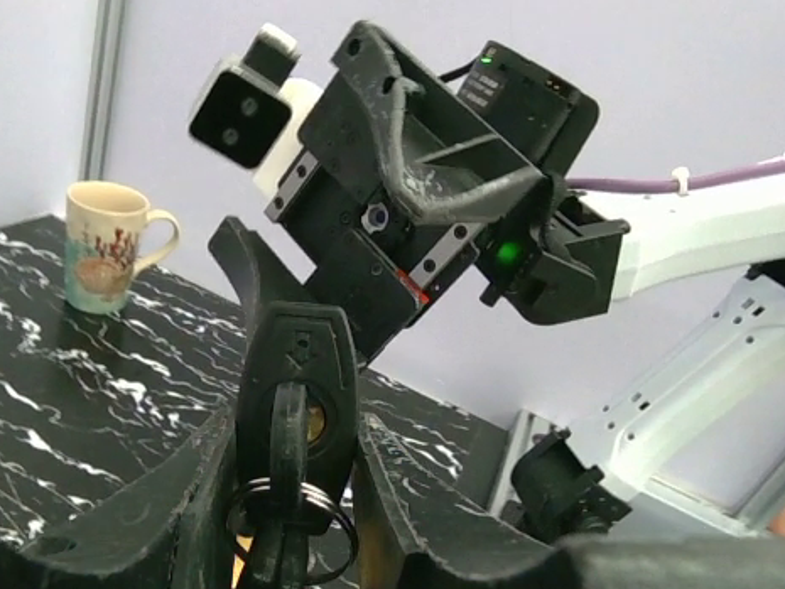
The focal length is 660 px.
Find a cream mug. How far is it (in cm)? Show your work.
Location: (110, 215)
Endpoints: (120, 309), (124, 185)
Size in the image = √((124 − 120)² + (309 − 185)²) = 124 px
Physical size ≈ 14.9 cm
Depth = focal length × physical size ÷ size in the image = 660 × 14.9 ÷ 124 = 79.3 cm
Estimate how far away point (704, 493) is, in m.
0.825
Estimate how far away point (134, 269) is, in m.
0.803
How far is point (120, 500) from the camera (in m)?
0.090
